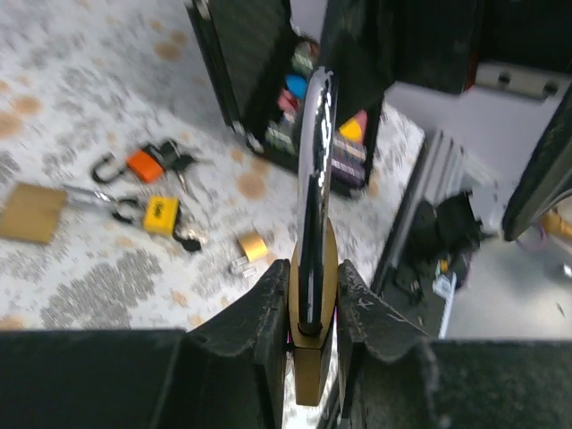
Operator: Report the depth value at the spot at <376, 292>. Use m.
Robot: 0.588 m
Operator: what is distance of the spot at <116, 287> to the camera
Use m.
Robot: 0.459 m
Operator: Report the point-to-point distance between the spot at <116, 287> and the spot at <499, 115>. Use m.
Robot: 0.755 m
Operator: How far apart are the spot at <376, 292> and the spot at <427, 52> in real space, point to point (m)?
Robot: 0.462 m
Operator: Tell me how much more distant the spot at <499, 115> is than the spot at <427, 52>. Use m.
Robot: 0.576 m
